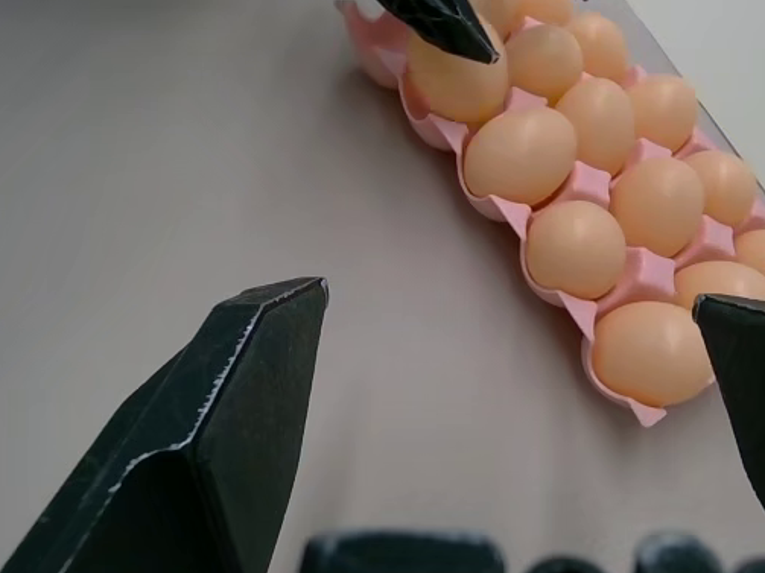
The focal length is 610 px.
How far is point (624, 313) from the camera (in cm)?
21.9
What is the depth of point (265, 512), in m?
0.07
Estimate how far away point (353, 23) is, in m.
0.27
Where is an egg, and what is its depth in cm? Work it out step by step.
Location: (650, 357)
Edge pixels: (631, 305), (664, 404)
Size in pixels = √((664 − 631)² + (404 − 305)²) = 104 px
Physical size ≈ 3.7 cm
Distance = focal length × physical size ÷ size in pixels = 610 × 3.7 ÷ 104 = 21.7 cm
